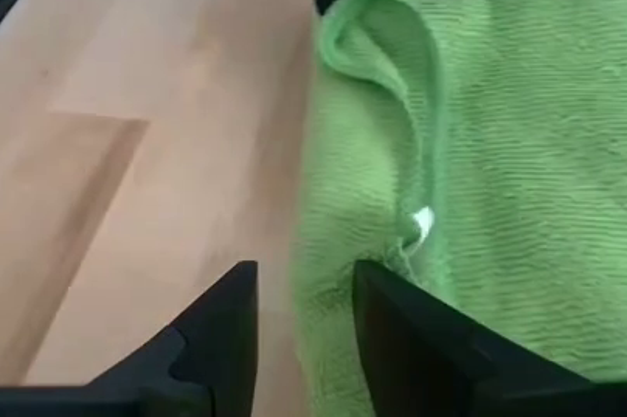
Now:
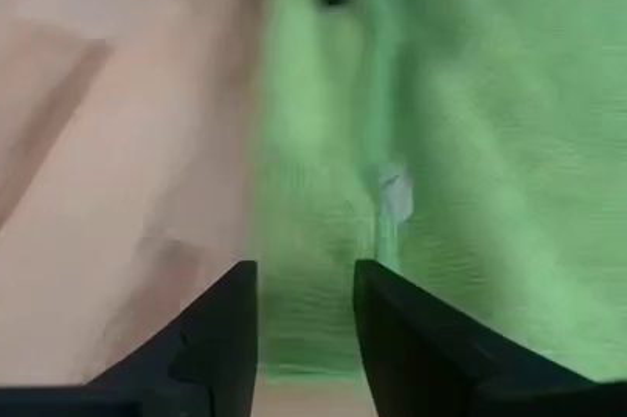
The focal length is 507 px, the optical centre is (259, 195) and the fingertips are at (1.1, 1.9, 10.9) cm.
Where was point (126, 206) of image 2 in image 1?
[175, 274]
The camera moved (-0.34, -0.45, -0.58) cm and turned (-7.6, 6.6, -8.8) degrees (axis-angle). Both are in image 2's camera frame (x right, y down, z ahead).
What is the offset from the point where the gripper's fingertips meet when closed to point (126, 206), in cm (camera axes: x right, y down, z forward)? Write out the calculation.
Same point in image 1: (175, 274)
Lens distortion: small
Corrected for the turn = (175, 274) rotated by (7.6, -6.6, 8.8) degrees = (109, 189)
Parallax in x = 109 − 126 = -17 px
Pixels from centre = 109 − 259 = -150 px
Depth = (focal length × move right − pixels from centre × move ahead) ÷ parallax = (507 × (-0.34) − (-150) × (-0.58)) ÷ (-17) = (-172.38 − 87) ÷ (-17) = -259.38 ÷ (-17) = 15.3 cm
Right of the camera = (x − centre x) × depth ÷ focal length = (126 − 259) × 15.3 ÷ 507 = -4.0 cm
Down from the camera = (y − centre y) × depth ÷ focal length = (206 − 195) × 15.3 ÷ 507 = 0.3 cm
From the fingertips = (right, down, depth) − fingertips = (-4.0, 0.3, 15.3) − (1.1, 1.9, 10.9) = (-5.1, -1.6, 4.4) cm
Between the fingers? no
